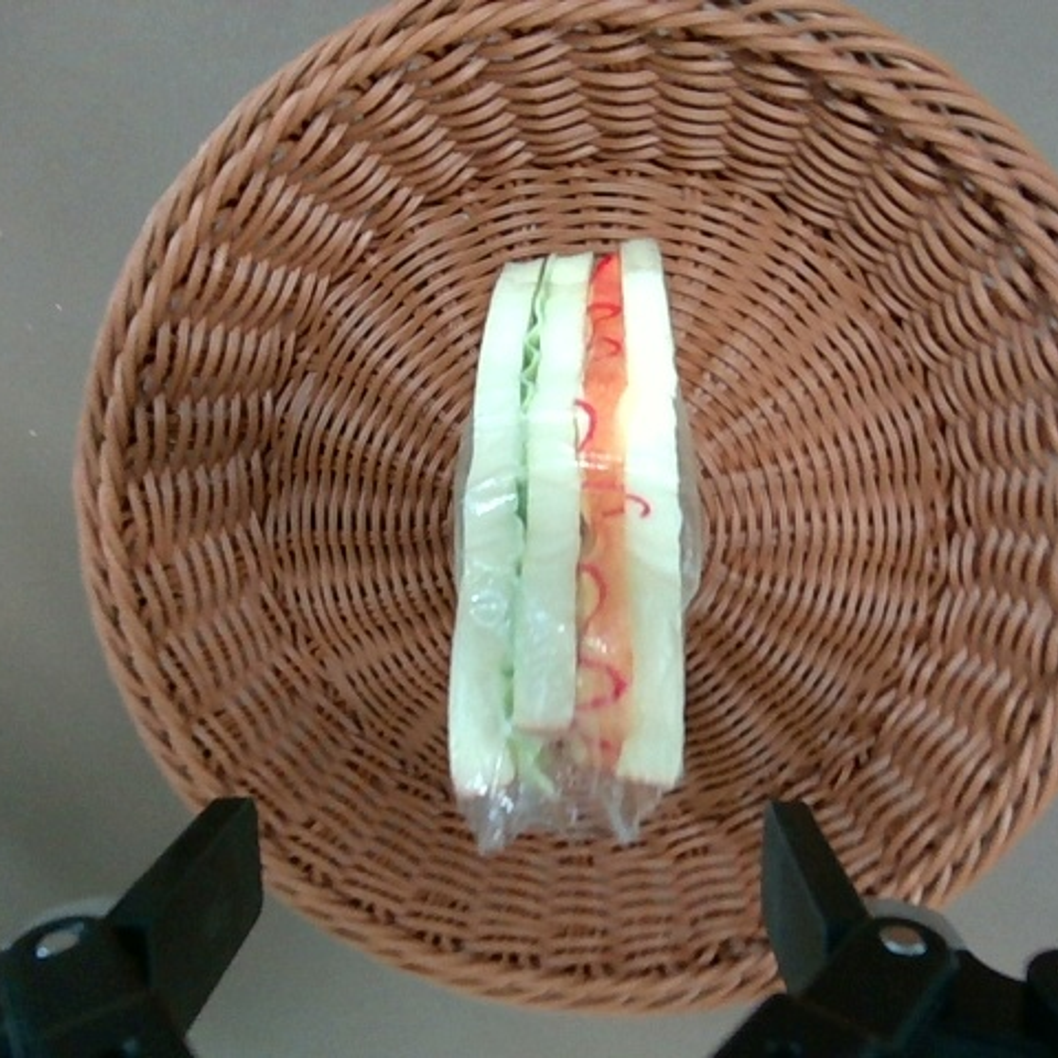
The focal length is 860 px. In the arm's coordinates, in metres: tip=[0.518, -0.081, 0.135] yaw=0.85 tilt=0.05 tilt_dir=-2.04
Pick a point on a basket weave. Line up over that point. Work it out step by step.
Basket weave: at (911, 364)
Where the gripper would land: (517, 814)
Offset right in the image ≈ 0.108 m
Offset up in the image ≈ 0.086 m
Image right, in the arm's axes = (cos(yaw), sin(yaw)) = (cos(0.85), sin(0.85)) = (0.660, 0.751)
Image up, in the arm's axes = (-sin(yaw), cos(yaw)) = (-0.751, 0.660)
Move = offset right * image right + offset up * image up = 0.108 * (0.660, 0.751) + 0.086 * (-0.751, 0.660) = (0.007, 0.138) m
Goal = tip + move = (0.518, -0.081) + (0.007, 0.138) = (0.525, 0.057) m
Length of the move = sqrt(0.007^2 + 0.138^2) = 0.138 m
Lined up before the move (within 0.02 m)? 0.138 >= 0.02, so no
